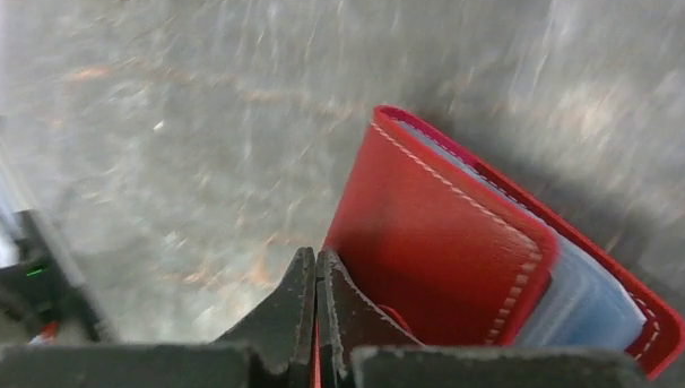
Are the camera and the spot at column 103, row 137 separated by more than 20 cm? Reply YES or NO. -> YES
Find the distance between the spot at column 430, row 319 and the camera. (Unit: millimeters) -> 114 mm
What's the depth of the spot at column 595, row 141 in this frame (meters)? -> 0.11 m
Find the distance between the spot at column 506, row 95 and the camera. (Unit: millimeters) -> 118 mm
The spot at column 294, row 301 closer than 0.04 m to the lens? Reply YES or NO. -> NO
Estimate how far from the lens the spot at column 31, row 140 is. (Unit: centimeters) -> 43 cm
